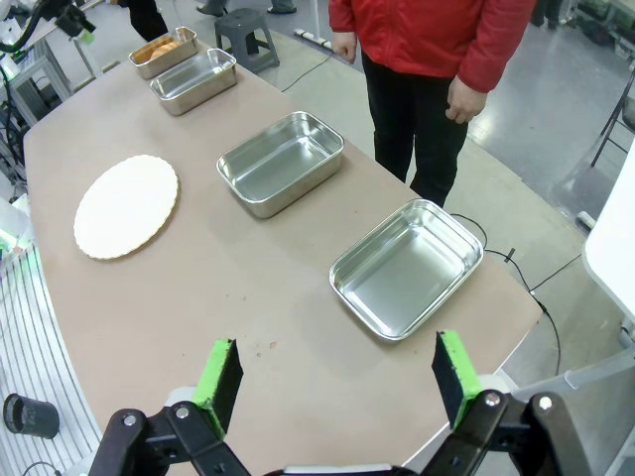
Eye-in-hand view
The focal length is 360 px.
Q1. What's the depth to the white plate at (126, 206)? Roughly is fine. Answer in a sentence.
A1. Looking through the camera, the white plate at (126, 206) is about 58 cm away.

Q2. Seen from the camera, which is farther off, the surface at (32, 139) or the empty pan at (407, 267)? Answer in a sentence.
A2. For the surface at (32, 139) versus the empty pan at (407, 267), the deeper object is the surface at (32, 139).

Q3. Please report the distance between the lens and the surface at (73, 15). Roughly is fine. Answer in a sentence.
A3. The camera is separated from the surface at (73, 15) by 52 cm.

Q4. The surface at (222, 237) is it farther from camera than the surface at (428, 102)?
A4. nope

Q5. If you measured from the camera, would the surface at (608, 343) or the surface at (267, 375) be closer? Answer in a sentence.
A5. Comparing the surface at (608, 343) with the surface at (267, 375), the nearer to the camera is the surface at (267, 375).

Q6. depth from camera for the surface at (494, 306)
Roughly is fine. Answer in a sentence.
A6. Seen from the camera, the surface at (494, 306) lies at a depth of 44 cm.

